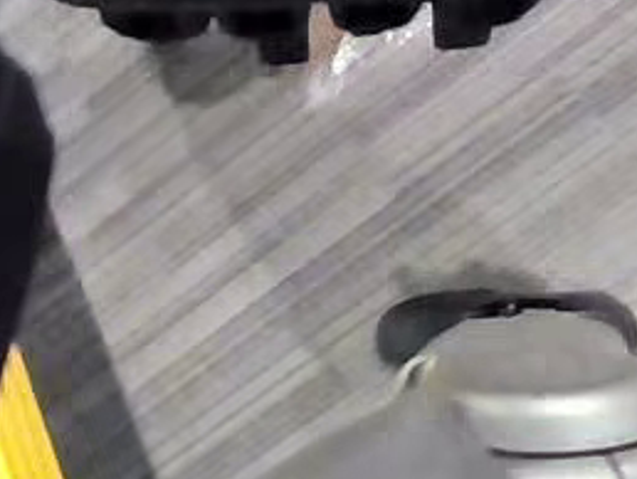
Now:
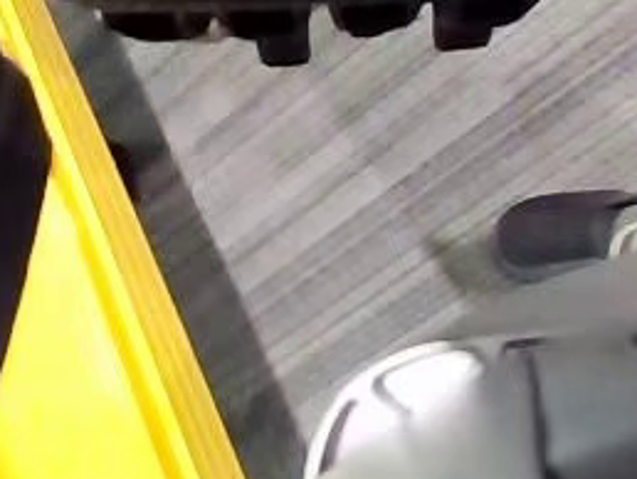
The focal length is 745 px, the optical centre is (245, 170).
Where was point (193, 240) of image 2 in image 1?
[81, 335]
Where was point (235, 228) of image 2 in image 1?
[125, 322]
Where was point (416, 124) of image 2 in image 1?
[303, 221]
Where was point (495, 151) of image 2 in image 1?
[376, 250]
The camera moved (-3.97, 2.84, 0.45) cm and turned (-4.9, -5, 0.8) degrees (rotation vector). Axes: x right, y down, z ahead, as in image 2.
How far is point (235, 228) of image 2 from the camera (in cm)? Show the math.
Same point in image 1: (125, 322)
Lens distortion: small
Corrected for the turn = (125, 322) rotated by (4.9, 5, -0.8) degrees = (194, 257)
Disparity in x = 194 − 235 = -41 px
Pixels from centre = 194 − 245 = -51 px
Depth = (focal length × move right − pixels from centre × move ahead) / disparity = (745 × (-3.97) − (-51) × 0.45) / (-41) = (-2957.65 − (-22.95)) / (-41) = -2934.7 / (-41) = 71.6 cm
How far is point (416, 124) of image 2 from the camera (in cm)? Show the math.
Same point in image 1: (303, 221)
Lens distortion: small
Corrected for the turn = (303, 221) rotated by (4.9, 5, -0.8) degrees = (369, 156)
Disparity in x = 369 − 416 = -47 px
Pixels from centre = 369 − 245 = 124 px
Depth = (focal length × move right − pixels from centre × move ahead) / disparity = (745 × (-3.97) − 124 × 0.45) / (-47) = (-2957.65 − 55.8) / (-47) = -3013.45 / (-47) = 64.1 cm
